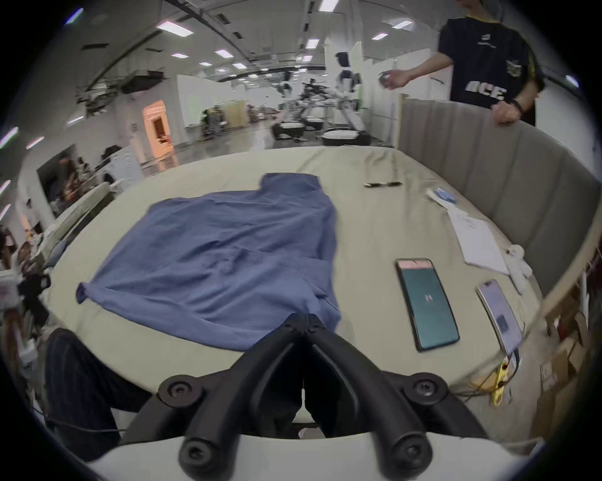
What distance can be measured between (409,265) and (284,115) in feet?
13.152

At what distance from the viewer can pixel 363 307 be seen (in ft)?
0.779

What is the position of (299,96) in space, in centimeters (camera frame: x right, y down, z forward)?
(-3.5, -294.3, 287.4)

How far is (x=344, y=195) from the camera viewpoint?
478 millimetres

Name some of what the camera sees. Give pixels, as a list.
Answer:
- padded headboard (521, 176)

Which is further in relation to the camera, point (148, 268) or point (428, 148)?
point (428, 148)

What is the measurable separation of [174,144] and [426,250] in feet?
27.117

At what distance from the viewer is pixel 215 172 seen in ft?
2.392

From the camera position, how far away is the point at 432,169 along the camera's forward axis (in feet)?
2.086

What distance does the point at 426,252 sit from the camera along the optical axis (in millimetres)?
303

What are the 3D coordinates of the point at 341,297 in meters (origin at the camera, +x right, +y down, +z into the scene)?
(0.060, 0.084, 0.253)

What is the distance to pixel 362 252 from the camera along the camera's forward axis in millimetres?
318

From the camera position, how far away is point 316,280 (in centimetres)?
26.7

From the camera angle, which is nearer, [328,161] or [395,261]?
[395,261]

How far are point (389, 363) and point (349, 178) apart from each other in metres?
0.545

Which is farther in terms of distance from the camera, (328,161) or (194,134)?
(194,134)

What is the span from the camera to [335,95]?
68.58 inches

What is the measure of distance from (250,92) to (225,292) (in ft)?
26.493
